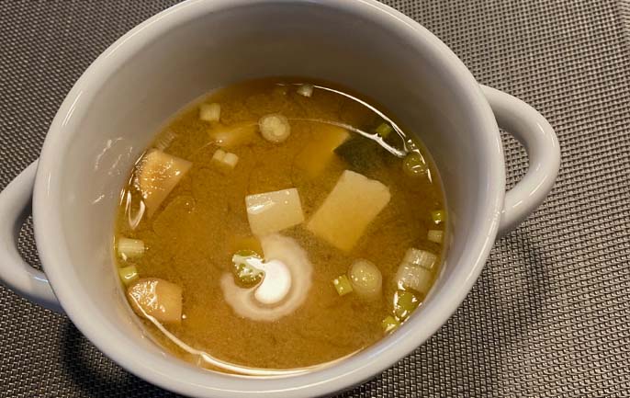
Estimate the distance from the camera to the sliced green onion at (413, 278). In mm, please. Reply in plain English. From the viewpoint of this photo, the sliced green onion at (413, 278) is 259mm away.
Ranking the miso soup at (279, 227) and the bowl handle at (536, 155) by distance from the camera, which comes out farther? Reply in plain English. When the miso soup at (279, 227) and the bowl handle at (536, 155) are compared by camera distance, the farther is the miso soup.
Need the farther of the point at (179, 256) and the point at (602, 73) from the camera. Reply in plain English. Of the point at (179, 256) and the point at (602, 73), the more remote from the camera is the point at (602, 73).
